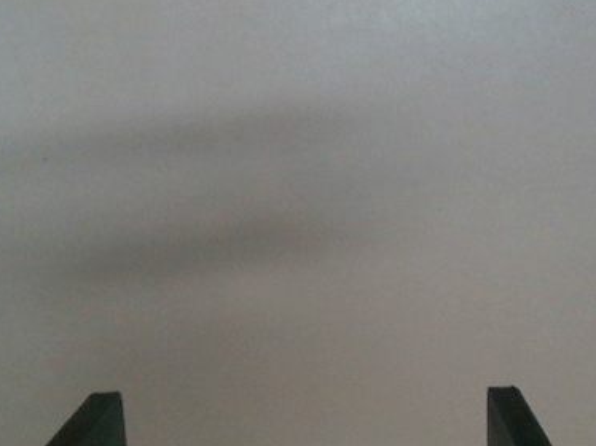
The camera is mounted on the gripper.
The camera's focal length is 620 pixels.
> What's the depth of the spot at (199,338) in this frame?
603 millimeters.
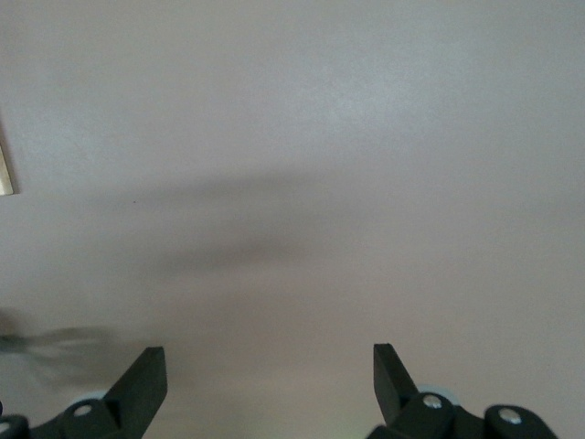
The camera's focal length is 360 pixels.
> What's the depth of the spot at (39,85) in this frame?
502 millimeters.
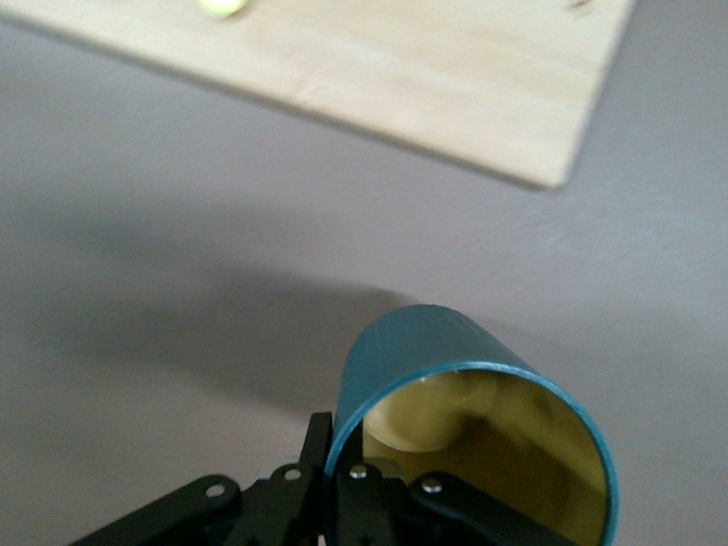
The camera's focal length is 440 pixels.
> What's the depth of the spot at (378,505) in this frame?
98 millimeters.
